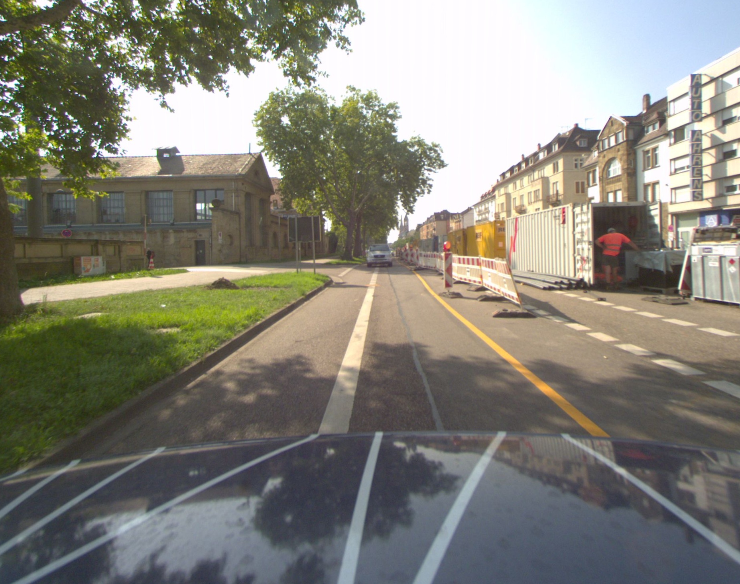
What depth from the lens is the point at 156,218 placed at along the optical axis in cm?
3325

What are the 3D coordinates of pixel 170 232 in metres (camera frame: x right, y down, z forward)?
(-15.77, -4.79, 28.85)

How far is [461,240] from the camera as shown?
2655 cm

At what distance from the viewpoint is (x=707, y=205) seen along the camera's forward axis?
29.3 meters

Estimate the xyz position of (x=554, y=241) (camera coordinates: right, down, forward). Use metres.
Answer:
(6.37, -1.76, 12.22)

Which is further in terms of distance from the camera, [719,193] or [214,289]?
[719,193]

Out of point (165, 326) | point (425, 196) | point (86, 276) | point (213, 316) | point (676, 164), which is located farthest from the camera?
point (425, 196)

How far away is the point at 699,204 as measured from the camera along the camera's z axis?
3006 centimetres

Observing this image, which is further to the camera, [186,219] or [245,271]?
[186,219]

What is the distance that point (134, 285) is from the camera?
1383 centimetres

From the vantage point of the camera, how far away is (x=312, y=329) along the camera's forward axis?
7.70 meters

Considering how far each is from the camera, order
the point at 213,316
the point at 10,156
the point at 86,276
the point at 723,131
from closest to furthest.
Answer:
the point at 213,316 < the point at 10,156 < the point at 86,276 < the point at 723,131

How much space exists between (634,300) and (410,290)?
6685mm

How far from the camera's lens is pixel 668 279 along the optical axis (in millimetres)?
8750

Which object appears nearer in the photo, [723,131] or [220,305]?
[220,305]

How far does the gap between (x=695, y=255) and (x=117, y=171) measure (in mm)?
14137

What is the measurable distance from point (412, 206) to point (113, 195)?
108ft

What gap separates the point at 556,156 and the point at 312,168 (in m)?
40.8

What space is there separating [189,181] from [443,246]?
2417 centimetres

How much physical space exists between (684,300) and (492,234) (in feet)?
37.1

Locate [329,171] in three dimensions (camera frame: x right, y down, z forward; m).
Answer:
(-4.70, -13.99, 40.66)

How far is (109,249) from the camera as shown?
17.4m

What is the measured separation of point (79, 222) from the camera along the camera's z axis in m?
33.2
